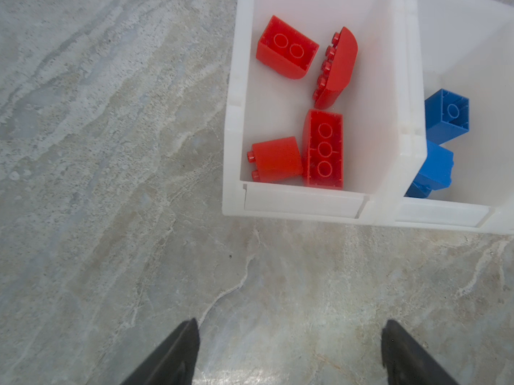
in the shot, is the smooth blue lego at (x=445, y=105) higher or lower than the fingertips The smooth blue lego at (x=445, y=105) is higher in the shot.
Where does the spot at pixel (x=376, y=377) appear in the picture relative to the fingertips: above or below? In the picture, the spot at pixel (x=376, y=377) is below the fingertips.
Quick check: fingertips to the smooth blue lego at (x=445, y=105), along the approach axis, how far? I'd say 17.3 centimeters.
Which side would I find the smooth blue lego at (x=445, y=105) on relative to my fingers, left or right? Right, I think.
